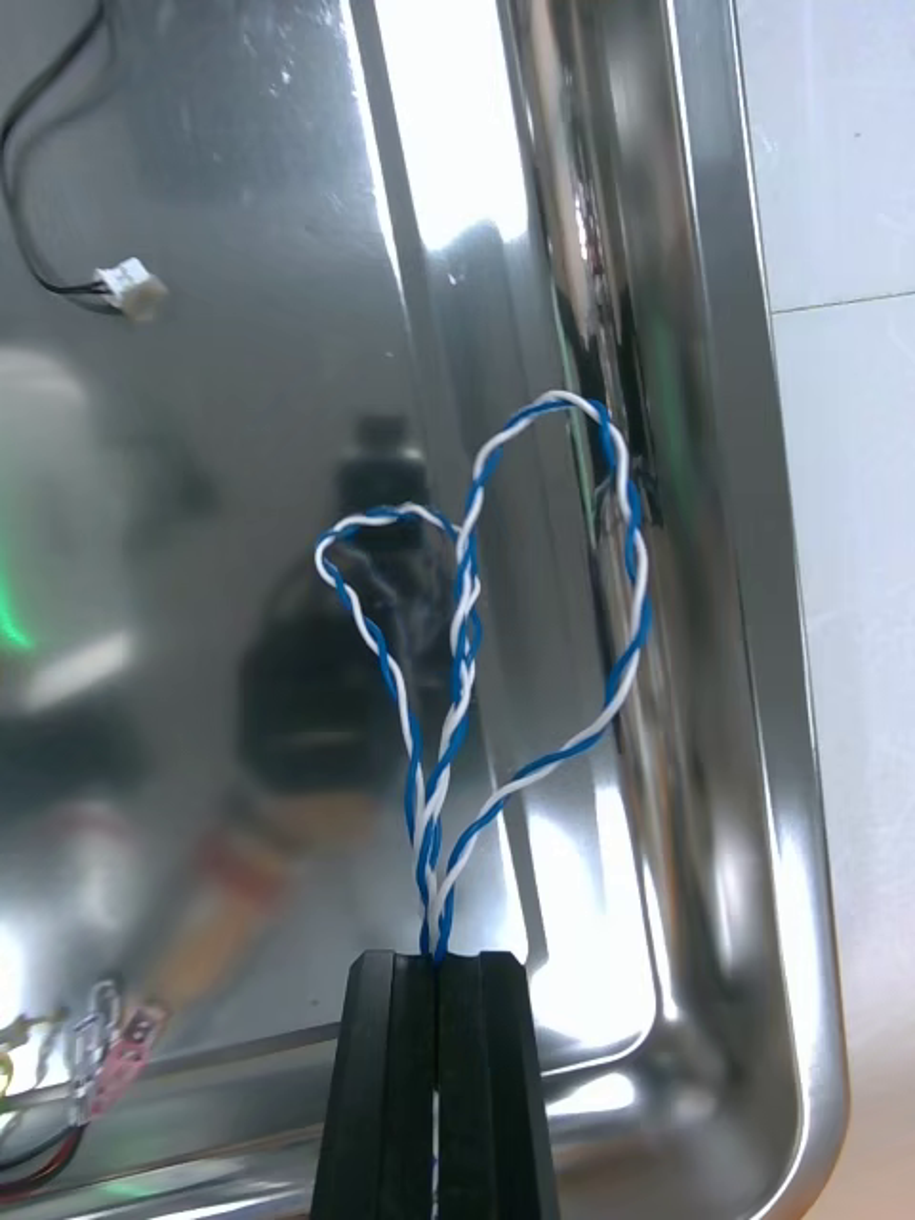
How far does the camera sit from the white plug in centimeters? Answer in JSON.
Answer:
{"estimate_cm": 14.4}
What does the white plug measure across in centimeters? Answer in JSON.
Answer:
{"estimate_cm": 1.1}
